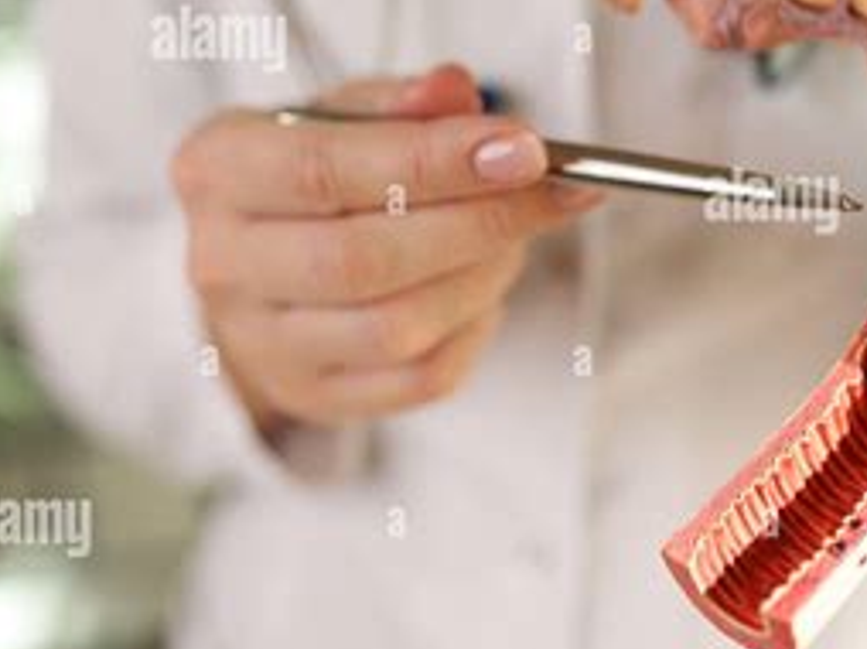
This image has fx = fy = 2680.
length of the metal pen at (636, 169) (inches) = 5.3
